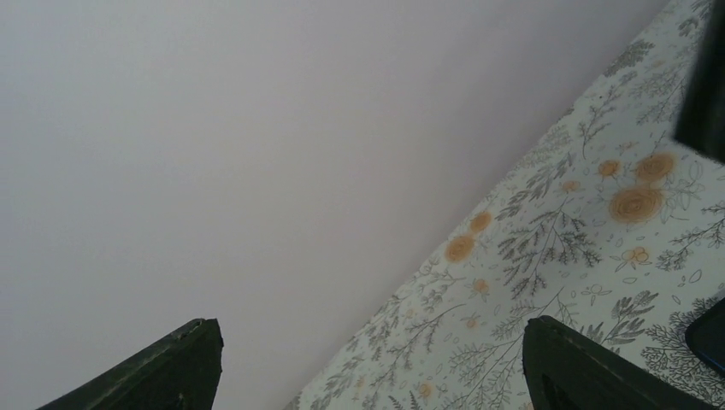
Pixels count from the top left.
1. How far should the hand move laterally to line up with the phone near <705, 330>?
right: 206 millimeters
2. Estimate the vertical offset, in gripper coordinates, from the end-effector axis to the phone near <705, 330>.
down: 94 millimeters
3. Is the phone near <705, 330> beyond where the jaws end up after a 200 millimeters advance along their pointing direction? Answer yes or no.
no
